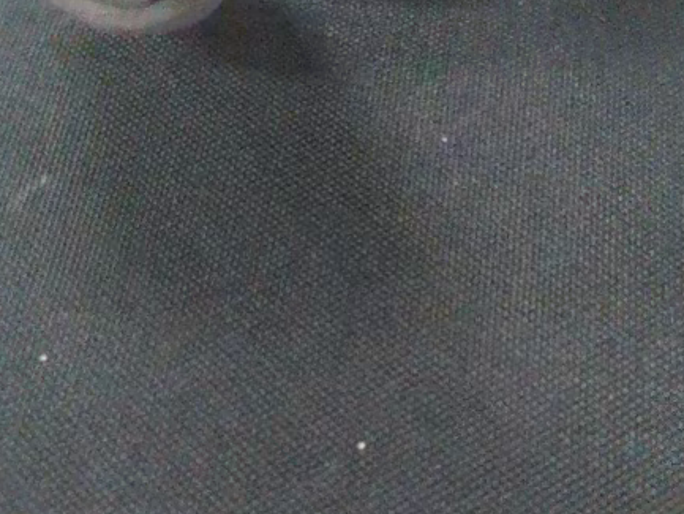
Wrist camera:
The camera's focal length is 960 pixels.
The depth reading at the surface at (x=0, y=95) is 12.5cm.
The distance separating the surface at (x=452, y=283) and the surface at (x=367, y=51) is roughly 3.5cm.
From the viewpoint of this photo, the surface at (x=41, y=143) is 12.1cm away.
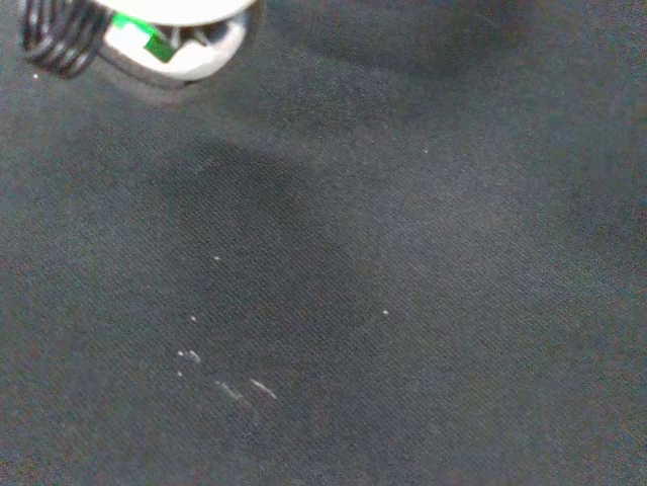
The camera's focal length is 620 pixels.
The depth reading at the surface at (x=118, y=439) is 11.4cm.
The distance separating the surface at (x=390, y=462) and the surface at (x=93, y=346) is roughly 6.1cm.
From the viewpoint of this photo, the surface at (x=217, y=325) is 12.4cm away.
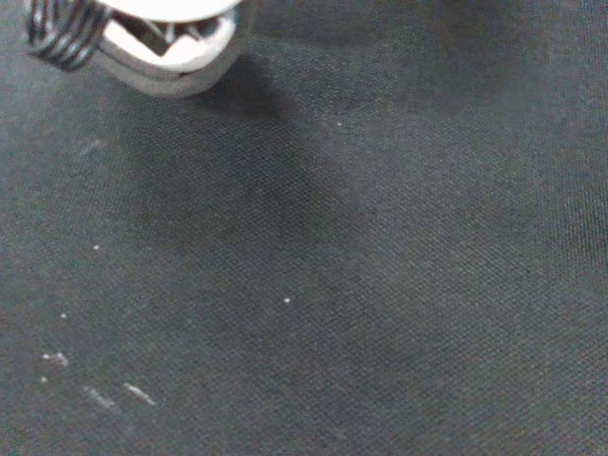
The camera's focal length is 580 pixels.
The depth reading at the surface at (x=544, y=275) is 11.0cm.
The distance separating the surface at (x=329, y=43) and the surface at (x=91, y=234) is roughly 6.6cm.
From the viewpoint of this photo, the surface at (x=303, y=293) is 10.6cm away.
